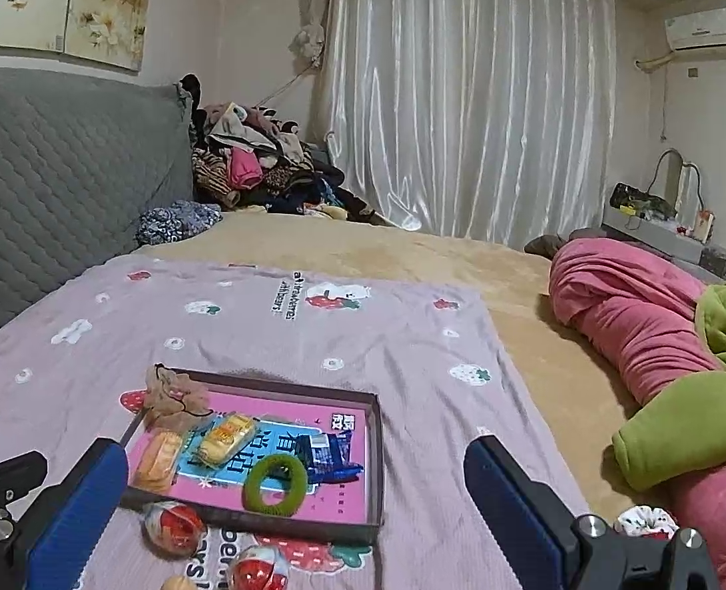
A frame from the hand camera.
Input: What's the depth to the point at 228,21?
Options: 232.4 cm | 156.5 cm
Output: 232.4 cm
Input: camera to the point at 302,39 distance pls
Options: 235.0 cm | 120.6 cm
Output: 235.0 cm
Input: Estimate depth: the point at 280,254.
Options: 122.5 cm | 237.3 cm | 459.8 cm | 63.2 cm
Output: 122.5 cm
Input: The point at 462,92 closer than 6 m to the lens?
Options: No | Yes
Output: Yes
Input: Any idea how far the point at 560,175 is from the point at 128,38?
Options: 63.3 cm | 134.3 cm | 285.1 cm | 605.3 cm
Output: 285.1 cm
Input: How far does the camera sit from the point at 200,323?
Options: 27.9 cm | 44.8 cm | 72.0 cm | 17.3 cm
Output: 72.0 cm
